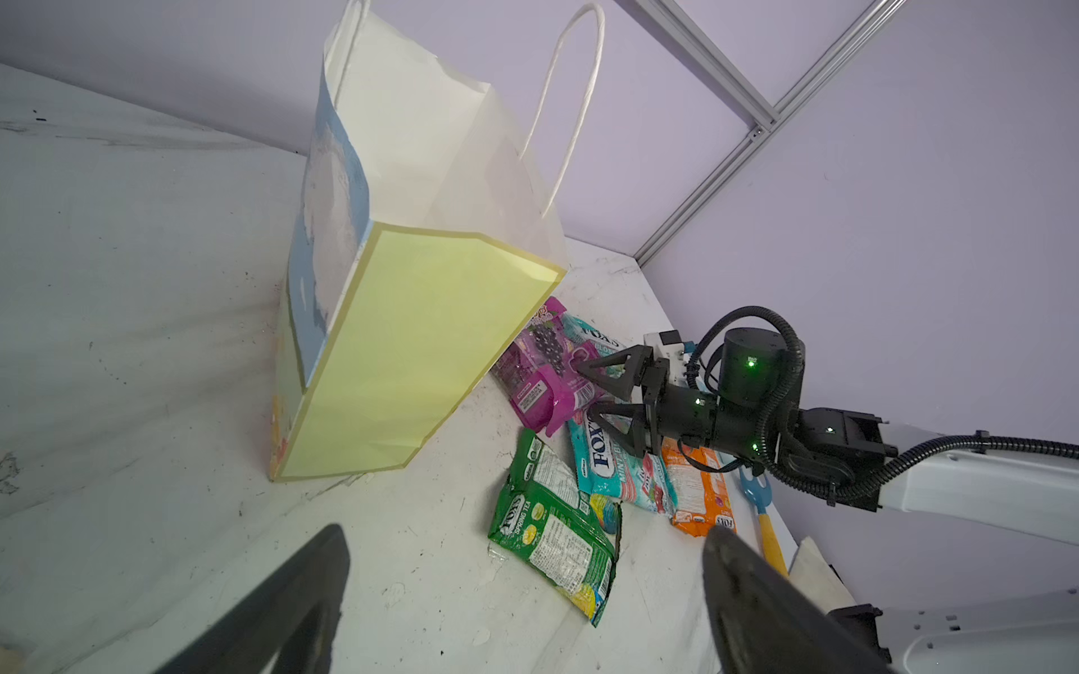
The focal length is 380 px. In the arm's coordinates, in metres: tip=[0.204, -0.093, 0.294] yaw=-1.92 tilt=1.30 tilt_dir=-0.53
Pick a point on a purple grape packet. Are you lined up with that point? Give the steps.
Purple grape packet: pixel (534, 373)
Where the gripper would land if lowered vertically: (316, 663)
Gap right in the image: about 0.140 m
Gap up in the image: about 0.258 m
Image right, in the arm's axes = (cos(yaw), sin(yaw)) = (cos(-1.92), sin(-1.92)) = (-0.342, -0.940)
Image up, in the arm's axes = (-sin(yaw), cos(yaw)) = (0.940, -0.342)
Move = gap right * image right + gap up * image up = 0.140 * (-0.342, -0.940) + 0.258 * (0.940, -0.342) = (0.195, -0.220) m
Goal = tip + move = (0.204, -0.093) + (0.195, -0.220) = (0.399, -0.313) m
Length of the move = sqrt(0.195^2 + (-0.220)^2) = 0.294 m
Lined up (within 0.02 m)? 0.294 >= 0.02, so no
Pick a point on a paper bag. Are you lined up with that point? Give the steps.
Paper bag: pixel (408, 327)
Where the gripper would land if lowered vertically: (316, 663)
Gap right in the image: about -0.034 m, after correcting for the viewing angle (in raw pixels, the point is right of the landing spot)
Gap up in the image: about 0.114 m
Image right, in the arm's axes = (cos(yaw), sin(yaw)) = (cos(-1.92), sin(-1.92)) = (-0.342, -0.940)
Image up, in the arm's axes = (-sin(yaw), cos(yaw)) = (0.940, -0.342)
Move = gap right * image right + gap up * image up = -0.034 * (-0.342, -0.940) + 0.114 * (0.940, -0.342) = (0.119, -0.007) m
Goal = tip + move = (0.204, -0.093) + (0.119, -0.007) = (0.323, -0.100) m
Length of the move = sqrt(0.119^2 + (-0.007)^2) = 0.119 m
Lined up (within 0.02 m)? 0.119 >= 0.02, so no
